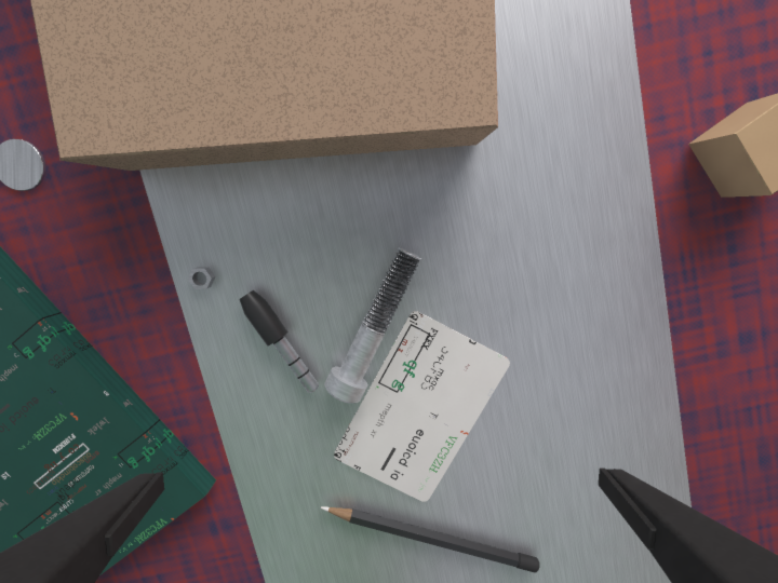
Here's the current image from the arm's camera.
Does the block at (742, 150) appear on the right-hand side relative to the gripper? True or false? true
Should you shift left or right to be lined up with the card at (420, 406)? right
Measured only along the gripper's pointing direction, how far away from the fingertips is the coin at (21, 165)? 13.0 cm
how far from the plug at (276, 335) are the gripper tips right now 12.6 cm
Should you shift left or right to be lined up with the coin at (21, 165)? left
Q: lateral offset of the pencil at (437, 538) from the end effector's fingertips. 2.7 cm to the right
